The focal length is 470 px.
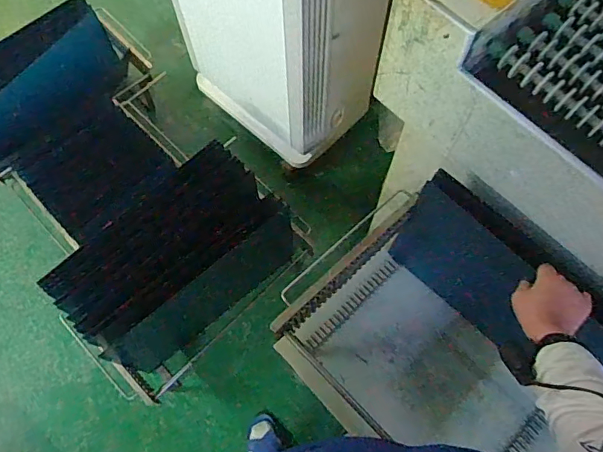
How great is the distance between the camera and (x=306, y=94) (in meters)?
1.411

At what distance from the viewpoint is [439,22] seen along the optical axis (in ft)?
2.227

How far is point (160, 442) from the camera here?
1.430 meters

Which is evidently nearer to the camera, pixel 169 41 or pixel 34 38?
pixel 34 38

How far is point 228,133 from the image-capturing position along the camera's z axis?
1923 millimetres

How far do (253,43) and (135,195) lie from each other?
584 mm

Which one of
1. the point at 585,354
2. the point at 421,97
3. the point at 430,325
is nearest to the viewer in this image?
the point at 585,354

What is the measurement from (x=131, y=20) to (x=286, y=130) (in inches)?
46.63

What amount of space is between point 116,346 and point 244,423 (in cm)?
45.3

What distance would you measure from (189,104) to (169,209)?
719 millimetres

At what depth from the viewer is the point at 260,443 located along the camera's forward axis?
4.655 feet

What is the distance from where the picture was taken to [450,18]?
0.660 meters

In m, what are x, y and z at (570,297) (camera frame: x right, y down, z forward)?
(0.405, 0.107, 0.705)

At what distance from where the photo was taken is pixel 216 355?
148.3cm

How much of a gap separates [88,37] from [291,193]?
98.8cm

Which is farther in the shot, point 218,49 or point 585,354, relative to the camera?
point 218,49

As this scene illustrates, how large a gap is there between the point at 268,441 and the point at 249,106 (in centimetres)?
113.8

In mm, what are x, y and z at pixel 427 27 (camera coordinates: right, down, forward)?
(188, -297, 700)

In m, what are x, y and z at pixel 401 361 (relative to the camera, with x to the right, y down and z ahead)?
(0.219, 0.298, 1.031)

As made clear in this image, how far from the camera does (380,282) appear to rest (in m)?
1.083

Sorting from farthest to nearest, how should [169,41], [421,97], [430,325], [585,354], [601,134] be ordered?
[169,41], [430,325], [421,97], [601,134], [585,354]

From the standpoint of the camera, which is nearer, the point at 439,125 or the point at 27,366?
the point at 439,125

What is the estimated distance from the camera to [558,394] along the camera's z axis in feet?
1.802
